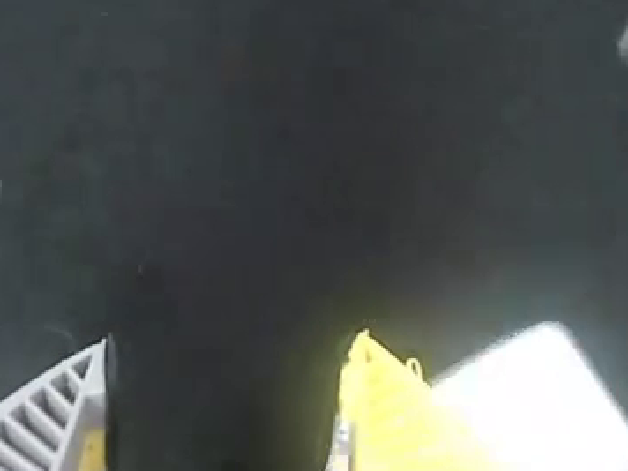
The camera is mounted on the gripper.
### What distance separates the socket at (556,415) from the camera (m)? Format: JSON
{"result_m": 0.171}

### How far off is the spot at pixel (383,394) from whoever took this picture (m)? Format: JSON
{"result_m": 0.112}

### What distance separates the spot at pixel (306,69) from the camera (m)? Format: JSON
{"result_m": 0.192}

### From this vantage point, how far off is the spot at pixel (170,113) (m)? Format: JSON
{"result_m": 0.181}

